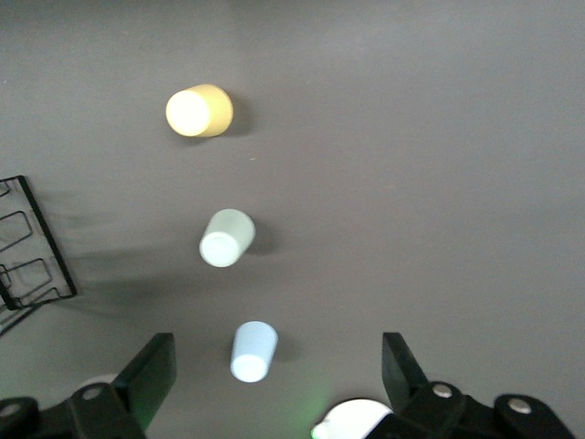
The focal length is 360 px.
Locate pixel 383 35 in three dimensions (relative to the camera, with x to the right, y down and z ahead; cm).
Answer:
(12.3, -25.8, 48.9)

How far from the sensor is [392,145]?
1.769 ft

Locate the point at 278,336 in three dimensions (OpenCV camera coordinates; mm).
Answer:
(-31, 216, 661)

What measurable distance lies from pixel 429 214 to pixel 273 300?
1.000ft

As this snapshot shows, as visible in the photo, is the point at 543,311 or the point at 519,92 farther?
the point at 543,311

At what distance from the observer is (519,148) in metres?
0.535

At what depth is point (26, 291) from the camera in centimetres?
64.3

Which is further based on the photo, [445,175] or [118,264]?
[118,264]

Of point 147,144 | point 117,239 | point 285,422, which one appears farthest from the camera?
point 285,422

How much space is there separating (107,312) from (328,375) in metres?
0.437

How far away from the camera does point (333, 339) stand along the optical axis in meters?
0.661

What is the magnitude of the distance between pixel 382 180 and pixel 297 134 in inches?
5.96

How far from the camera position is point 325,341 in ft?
2.172

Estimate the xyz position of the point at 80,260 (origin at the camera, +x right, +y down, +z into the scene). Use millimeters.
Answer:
(-378, 69, 620)

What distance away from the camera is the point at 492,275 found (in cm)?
60.8

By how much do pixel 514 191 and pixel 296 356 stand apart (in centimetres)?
47.6

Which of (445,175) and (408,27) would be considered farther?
(445,175)

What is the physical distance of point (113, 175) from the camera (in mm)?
567

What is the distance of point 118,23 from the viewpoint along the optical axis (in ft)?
1.619

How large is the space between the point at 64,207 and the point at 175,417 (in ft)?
1.575

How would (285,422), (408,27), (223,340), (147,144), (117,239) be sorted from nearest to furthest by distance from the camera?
(408,27)
(147,144)
(117,239)
(223,340)
(285,422)

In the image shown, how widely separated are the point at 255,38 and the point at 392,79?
0.203m

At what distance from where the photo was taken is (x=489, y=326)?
641mm
